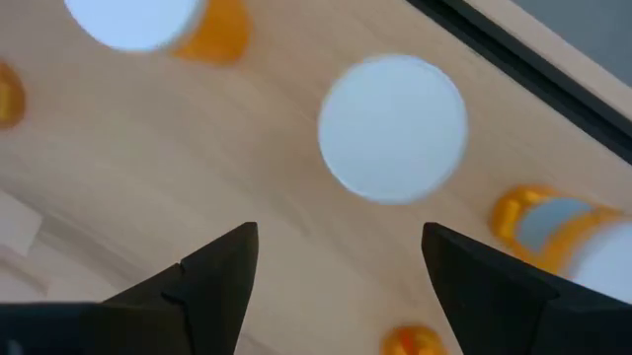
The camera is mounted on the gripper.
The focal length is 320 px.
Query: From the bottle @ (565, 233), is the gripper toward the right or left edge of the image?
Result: Left
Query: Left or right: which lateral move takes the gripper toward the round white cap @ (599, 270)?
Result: Right
